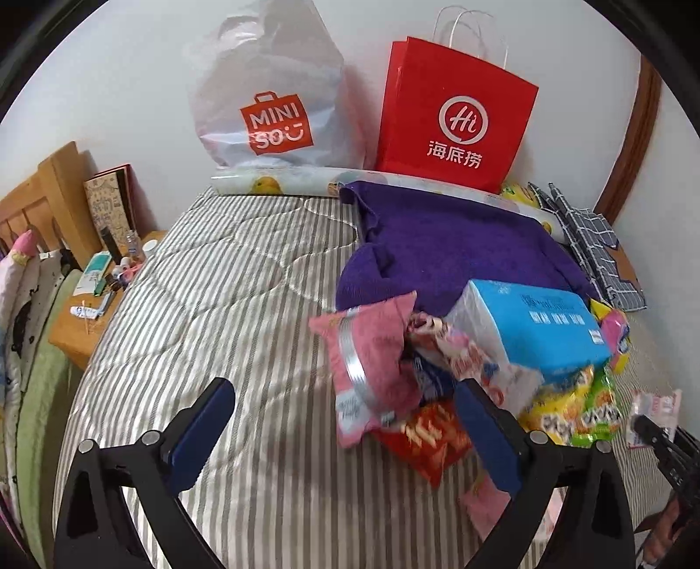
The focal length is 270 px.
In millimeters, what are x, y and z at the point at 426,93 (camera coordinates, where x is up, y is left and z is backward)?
(312, -121, -296)

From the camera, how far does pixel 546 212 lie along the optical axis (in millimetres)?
405

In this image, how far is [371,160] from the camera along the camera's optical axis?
0.473 m

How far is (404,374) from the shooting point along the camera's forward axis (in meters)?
0.144

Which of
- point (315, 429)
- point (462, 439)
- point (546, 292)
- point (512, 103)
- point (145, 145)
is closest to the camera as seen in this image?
point (462, 439)

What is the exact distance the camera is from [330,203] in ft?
1.203

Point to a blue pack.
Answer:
(530, 328)

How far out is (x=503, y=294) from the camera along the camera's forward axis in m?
0.180

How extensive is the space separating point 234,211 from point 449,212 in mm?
307

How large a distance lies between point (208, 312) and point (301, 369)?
3.94 inches

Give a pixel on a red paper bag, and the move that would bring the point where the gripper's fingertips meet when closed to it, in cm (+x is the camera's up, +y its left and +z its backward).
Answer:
[455,114], offset (32.8, -17.2, -18.4)

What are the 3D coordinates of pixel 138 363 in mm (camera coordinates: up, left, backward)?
(-49, 168, -168)

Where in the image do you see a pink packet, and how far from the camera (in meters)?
(372,350), 0.146 meters

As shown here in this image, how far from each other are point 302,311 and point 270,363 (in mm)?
56

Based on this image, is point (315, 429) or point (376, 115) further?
point (376, 115)

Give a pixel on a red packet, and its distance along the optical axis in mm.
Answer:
[433, 438], 132 mm

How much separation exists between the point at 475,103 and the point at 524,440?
0.446 metres

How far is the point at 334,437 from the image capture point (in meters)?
0.157

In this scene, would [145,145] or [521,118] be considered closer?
[521,118]

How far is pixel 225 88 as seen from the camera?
24.5 cm

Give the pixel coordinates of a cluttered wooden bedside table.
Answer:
[75, 335]

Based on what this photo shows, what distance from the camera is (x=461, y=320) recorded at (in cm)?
20.6

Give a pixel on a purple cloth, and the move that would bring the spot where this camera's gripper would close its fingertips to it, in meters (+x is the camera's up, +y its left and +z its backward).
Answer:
[460,245], offset (0.110, -0.150, -0.191)
